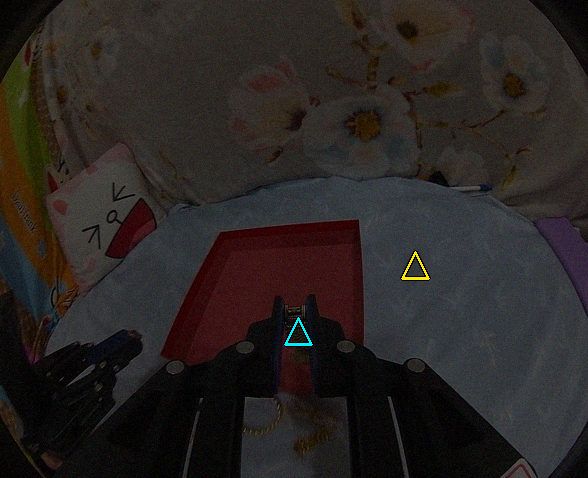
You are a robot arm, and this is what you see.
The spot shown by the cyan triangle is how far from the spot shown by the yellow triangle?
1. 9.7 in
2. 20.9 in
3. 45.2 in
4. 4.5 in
1.
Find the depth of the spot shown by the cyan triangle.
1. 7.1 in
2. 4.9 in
2.
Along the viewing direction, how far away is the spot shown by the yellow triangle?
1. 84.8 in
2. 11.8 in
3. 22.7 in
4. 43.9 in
2.
